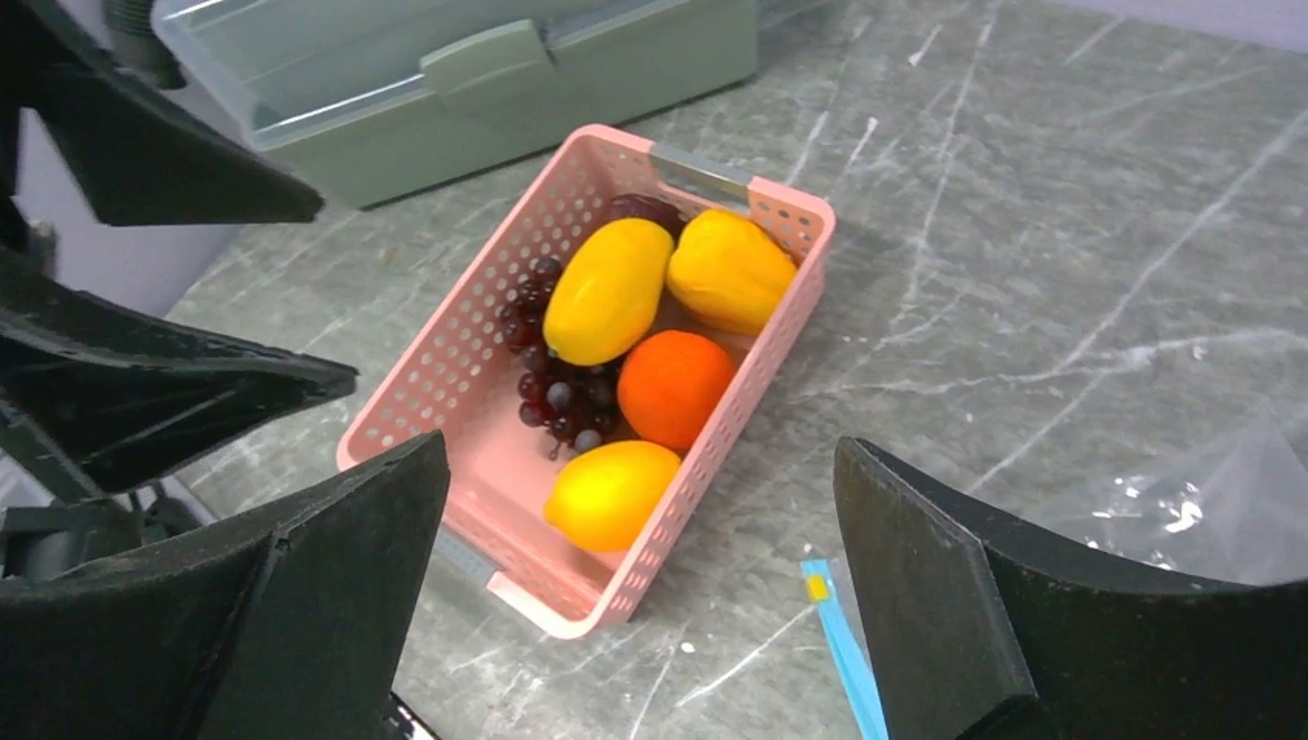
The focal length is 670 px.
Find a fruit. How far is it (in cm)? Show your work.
Pixel: (614, 478)
Edge pixels: (575, 545), (636, 442)
Size in the image = √((636 − 575)² + (545 − 442)²) = 120 px
Physical size ≈ 7.1 cm
Distance = focal length × physical size ÷ size in the image = 670 × 7.1 ÷ 120 = 39.6 cm
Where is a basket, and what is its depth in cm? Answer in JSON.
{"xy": [502, 524], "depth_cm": 46.4}
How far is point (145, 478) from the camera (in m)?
0.210
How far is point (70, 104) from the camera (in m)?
0.215
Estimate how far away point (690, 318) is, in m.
0.492
